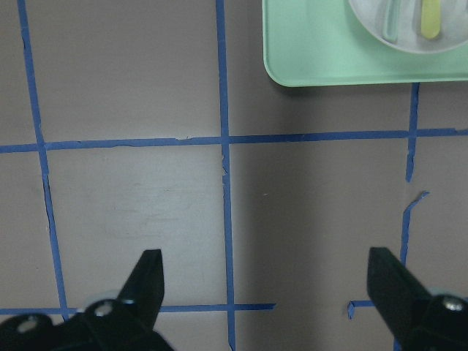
[request] Find the offset of the white plate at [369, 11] from the fingertip point, expressed in the gripper frame. Give it in inches.
[reply] right: 5.4 in / up: 7.0 in / forward: 11.6 in
